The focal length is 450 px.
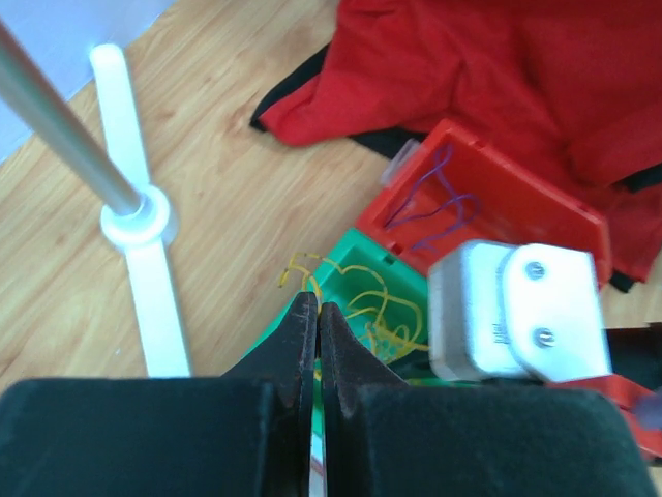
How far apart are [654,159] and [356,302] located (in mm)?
239

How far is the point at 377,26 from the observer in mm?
429

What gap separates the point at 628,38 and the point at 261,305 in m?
0.35

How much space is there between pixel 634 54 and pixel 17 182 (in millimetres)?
519

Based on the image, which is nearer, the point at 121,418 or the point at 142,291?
the point at 121,418

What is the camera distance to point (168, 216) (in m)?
0.36

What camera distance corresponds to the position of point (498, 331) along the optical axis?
0.13 metres

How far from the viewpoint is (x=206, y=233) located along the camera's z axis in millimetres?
387

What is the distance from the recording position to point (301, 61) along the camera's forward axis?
459mm

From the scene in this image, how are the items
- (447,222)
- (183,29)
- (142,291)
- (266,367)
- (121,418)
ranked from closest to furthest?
(121,418) → (266,367) → (142,291) → (447,222) → (183,29)

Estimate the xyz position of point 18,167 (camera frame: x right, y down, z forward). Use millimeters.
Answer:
(-285, -74, 397)

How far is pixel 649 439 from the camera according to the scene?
0.14m

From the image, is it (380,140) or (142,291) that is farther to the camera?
(380,140)

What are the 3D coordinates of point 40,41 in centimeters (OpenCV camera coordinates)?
(-24.6, -17.5, 37.1)

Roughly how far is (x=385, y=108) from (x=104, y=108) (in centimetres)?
25.5

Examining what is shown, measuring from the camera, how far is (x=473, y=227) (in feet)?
1.31

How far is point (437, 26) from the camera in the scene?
39.9cm
